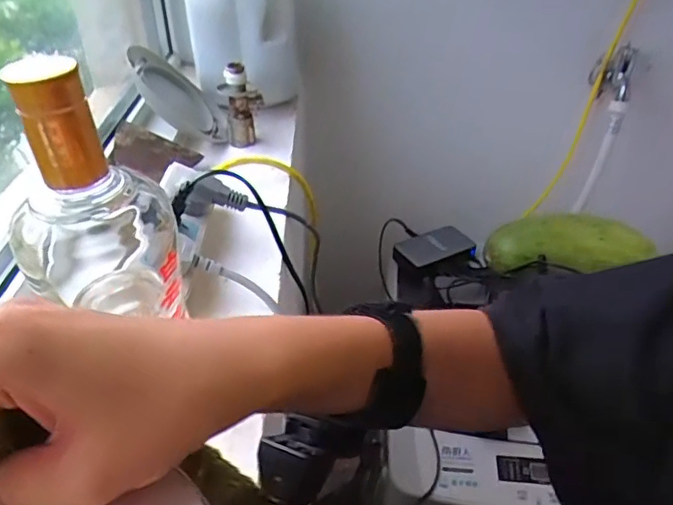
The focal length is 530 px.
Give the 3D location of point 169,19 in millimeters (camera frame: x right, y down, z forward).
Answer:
(-221, -307, 706)

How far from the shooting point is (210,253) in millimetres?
483

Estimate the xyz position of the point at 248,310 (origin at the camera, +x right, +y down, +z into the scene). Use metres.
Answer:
(-0.070, 0.046, 0.426)

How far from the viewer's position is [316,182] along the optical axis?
1038mm

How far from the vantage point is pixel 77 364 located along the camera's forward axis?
0.161 m

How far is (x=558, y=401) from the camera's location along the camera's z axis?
11.57 inches

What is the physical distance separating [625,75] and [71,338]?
0.824 meters

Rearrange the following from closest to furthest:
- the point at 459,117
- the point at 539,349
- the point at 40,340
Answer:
1. the point at 40,340
2. the point at 539,349
3. the point at 459,117

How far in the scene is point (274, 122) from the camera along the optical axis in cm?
65.5

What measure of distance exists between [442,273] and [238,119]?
409 millimetres

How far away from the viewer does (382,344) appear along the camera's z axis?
249mm

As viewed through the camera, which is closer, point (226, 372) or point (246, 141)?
point (226, 372)

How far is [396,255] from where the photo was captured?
0.865 meters

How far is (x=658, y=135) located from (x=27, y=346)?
88.6 cm

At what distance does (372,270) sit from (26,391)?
0.943 meters

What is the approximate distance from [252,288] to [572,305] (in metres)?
0.230

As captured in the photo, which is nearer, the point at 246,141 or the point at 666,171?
the point at 246,141

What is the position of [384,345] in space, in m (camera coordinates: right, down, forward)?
(0.022, 0.043, 0.249)

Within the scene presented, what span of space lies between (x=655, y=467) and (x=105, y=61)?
0.742m

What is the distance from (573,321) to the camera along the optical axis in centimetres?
28.9

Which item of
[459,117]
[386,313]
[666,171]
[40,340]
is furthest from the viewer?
[459,117]

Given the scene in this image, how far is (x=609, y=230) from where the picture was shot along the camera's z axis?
0.804 meters

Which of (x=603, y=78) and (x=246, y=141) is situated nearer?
(x=246, y=141)
